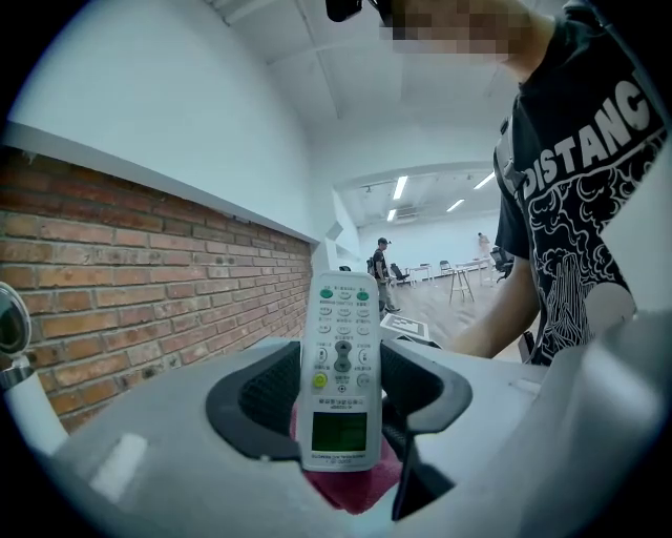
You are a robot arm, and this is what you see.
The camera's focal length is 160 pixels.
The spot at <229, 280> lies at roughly 0.66 m from the camera.
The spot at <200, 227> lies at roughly 0.54 m from the camera.
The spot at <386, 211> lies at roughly 4.40 m from the camera.
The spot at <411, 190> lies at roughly 3.39 m from the camera.
